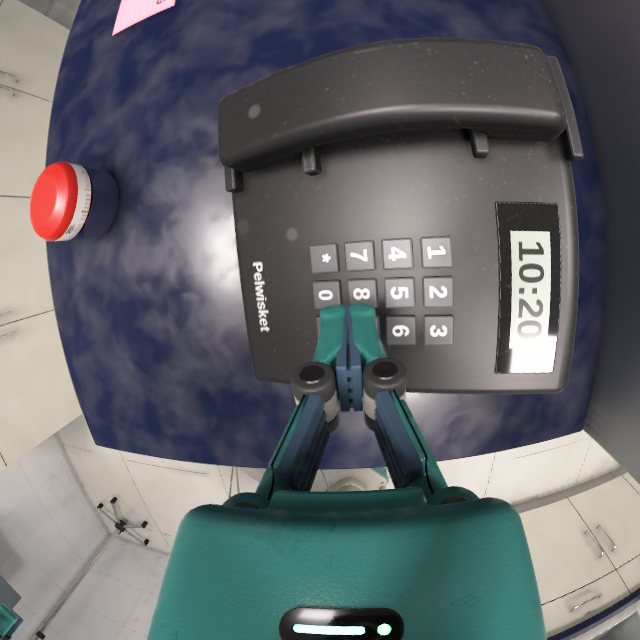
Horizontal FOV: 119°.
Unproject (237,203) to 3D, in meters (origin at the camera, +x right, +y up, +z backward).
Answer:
(-0.052, 0.073, -0.179)

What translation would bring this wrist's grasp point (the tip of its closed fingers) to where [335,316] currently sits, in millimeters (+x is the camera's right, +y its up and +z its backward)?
(-6, 11, 5)

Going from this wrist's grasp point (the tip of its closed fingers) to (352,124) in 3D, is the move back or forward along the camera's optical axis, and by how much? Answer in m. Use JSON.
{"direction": "back", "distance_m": 0.025}

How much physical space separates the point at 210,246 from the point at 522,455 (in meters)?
1.56

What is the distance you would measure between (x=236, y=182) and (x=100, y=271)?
0.521 ft

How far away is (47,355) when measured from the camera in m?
1.03

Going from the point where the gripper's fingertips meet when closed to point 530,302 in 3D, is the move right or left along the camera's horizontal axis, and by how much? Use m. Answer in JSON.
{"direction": "right", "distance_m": 0.093}

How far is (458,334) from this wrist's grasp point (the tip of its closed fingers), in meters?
0.06

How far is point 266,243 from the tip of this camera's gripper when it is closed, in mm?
83

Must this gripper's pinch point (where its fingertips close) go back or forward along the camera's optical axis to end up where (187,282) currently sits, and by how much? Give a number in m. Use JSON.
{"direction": "forward", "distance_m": 0.080}

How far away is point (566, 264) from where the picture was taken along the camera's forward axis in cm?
11.9

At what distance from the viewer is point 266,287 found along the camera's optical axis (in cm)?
18.5

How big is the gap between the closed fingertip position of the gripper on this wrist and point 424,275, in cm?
5.4

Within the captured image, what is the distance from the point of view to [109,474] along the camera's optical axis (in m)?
1.43

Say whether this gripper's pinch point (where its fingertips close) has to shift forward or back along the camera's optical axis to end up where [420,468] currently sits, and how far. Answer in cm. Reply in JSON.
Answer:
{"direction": "back", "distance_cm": 6.7}

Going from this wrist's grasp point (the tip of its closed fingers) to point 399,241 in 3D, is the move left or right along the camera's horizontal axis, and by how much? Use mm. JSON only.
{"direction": "right", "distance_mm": 27}

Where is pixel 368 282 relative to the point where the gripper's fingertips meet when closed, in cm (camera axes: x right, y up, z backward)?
(1.2, 2.9, -2.2)

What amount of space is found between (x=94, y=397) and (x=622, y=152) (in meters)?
0.53

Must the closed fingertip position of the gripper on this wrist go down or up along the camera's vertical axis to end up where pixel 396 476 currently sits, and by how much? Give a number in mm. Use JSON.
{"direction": "down", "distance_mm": 36}

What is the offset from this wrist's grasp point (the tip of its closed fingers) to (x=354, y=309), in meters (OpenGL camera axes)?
(0.002, 0.015, 0.003)
